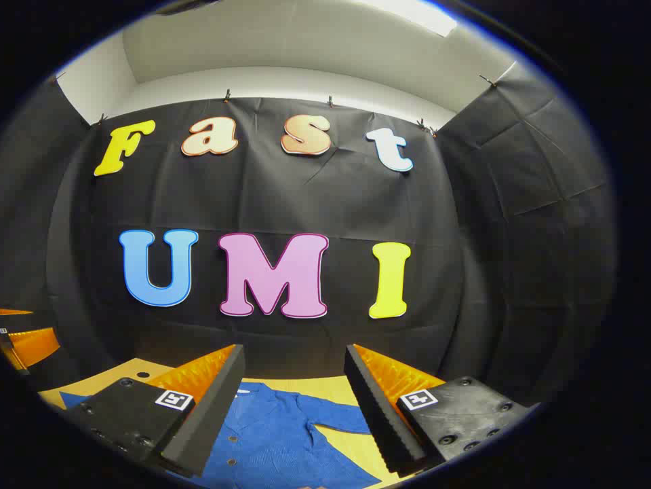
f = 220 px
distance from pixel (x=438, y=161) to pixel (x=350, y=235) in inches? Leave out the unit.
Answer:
31.1
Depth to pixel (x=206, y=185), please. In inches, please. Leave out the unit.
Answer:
26.0
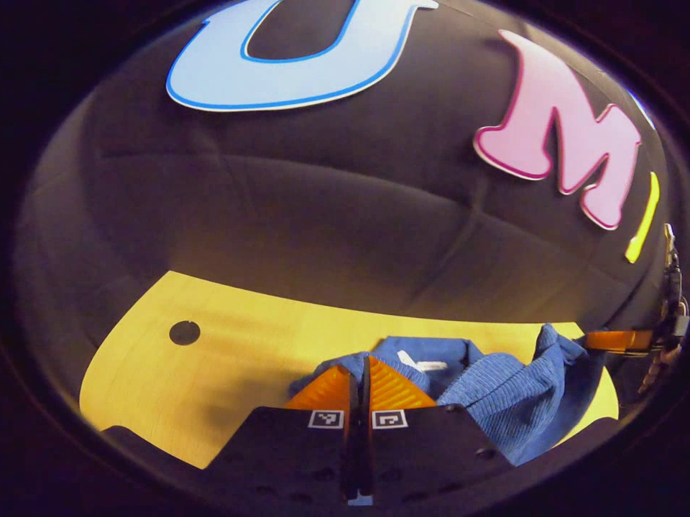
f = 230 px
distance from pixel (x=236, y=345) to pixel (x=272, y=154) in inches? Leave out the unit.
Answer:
12.3
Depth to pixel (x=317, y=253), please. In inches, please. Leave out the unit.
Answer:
11.2
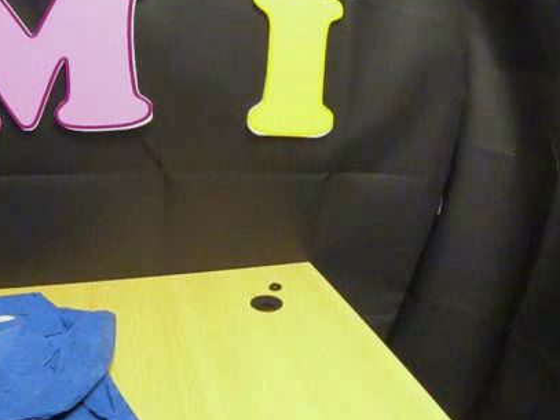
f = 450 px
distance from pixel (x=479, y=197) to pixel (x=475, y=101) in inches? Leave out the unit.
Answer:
9.5
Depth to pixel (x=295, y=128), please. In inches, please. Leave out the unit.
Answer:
31.5
